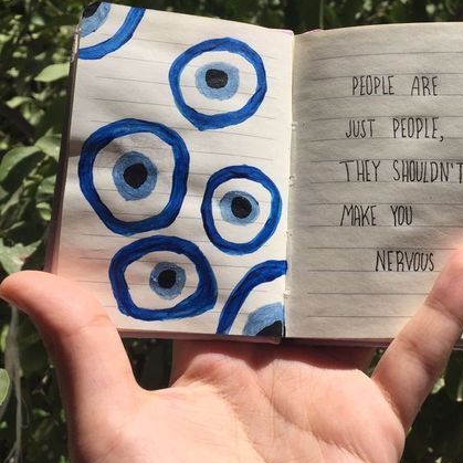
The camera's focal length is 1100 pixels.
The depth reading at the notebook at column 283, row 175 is 346 millimetres.
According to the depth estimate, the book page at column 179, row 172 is 338 millimetres from the camera.
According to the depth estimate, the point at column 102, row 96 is 335 millimetres from the camera.
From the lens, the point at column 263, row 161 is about 344 millimetres away.
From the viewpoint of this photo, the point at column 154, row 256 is 334 millimetres away.
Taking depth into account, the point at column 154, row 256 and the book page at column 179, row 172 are 27 millimetres apart.
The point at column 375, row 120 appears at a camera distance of 343 millimetres.
